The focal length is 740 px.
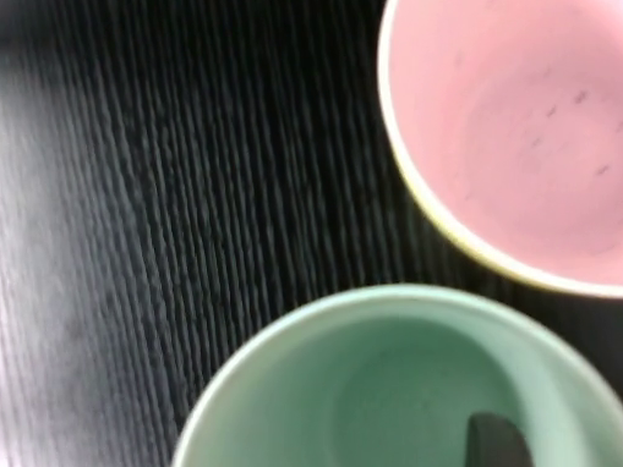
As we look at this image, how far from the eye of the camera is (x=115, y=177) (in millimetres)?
242

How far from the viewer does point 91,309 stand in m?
0.24

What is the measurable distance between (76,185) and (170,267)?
4.2 cm

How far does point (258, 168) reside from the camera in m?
0.23

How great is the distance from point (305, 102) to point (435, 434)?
10.9 cm

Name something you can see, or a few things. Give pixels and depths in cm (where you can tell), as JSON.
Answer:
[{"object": "pink cup", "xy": [548, 130]}, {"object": "green cup", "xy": [365, 423], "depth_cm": 21.6}]

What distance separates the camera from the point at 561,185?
8.43 inches

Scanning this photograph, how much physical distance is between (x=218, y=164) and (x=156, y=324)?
0.06 m

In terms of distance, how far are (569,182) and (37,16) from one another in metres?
0.18

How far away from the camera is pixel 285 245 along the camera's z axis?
231 mm

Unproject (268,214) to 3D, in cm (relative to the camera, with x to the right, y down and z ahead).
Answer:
(-1.3, -0.6, 23.2)

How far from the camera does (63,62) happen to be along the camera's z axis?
0.813ft

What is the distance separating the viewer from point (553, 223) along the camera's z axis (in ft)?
0.70

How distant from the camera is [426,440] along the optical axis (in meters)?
0.21

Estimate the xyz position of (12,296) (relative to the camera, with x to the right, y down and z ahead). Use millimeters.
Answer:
(-98, 21, 246)
